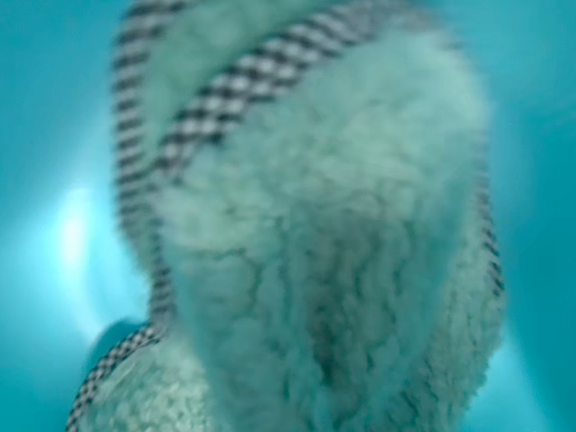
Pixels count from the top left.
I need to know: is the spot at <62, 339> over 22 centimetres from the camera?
No

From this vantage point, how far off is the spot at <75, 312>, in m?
Looking through the camera, the spot at <75, 312> is about 0.135 metres away.

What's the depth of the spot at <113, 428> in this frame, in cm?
The depth of the spot at <113, 428> is 10.8 centimetres.

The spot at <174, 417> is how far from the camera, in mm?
The spot at <174, 417> sits 104 millimetres from the camera.

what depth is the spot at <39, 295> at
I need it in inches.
Along the camera's viewing axis, the spot at <39, 295> is 5.1 inches out.

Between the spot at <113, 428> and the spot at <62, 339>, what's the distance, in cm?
A straight line from the spot at <113, 428> to the spot at <62, 339> would be 4.1 centimetres long.

